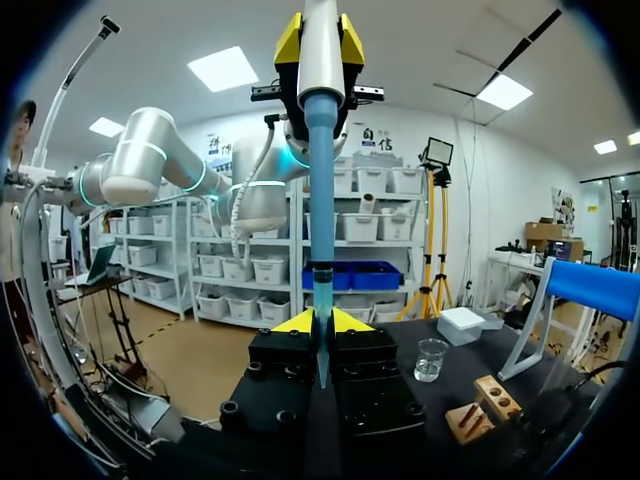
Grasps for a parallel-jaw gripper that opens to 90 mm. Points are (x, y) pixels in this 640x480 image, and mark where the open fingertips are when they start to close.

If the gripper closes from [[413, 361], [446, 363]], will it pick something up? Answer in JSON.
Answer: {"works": true}

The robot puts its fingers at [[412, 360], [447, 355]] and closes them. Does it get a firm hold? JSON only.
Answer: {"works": true}

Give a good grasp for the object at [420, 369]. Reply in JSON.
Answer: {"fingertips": [[410, 355], [448, 360]]}

